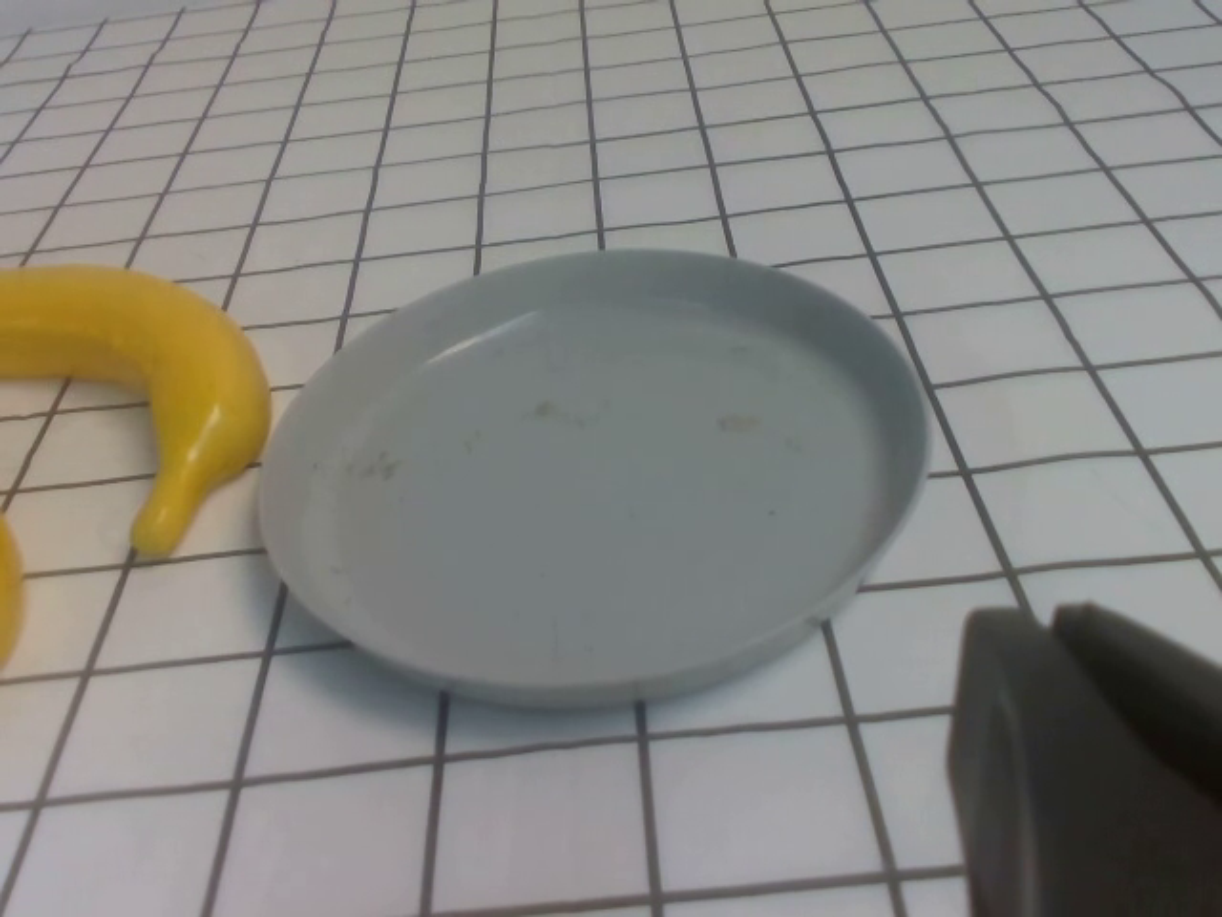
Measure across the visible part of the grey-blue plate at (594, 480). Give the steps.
Actual size ≈ 18.4 cm
Edges: (260, 478), (925, 478)
Apparent size = 925 - 260 = 665 px
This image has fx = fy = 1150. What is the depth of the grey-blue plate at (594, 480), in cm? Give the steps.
Depth = focal length · actual size / apparent size = 1150 · 18.4 / 665 = 31.8 cm
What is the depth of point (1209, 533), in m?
0.300
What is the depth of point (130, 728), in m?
0.294
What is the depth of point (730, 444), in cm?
34.3
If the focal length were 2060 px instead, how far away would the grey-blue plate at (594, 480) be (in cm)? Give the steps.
Depth = focal length · actual size / apparent size = 2060 · 18.4 / 665 = 57.0 cm
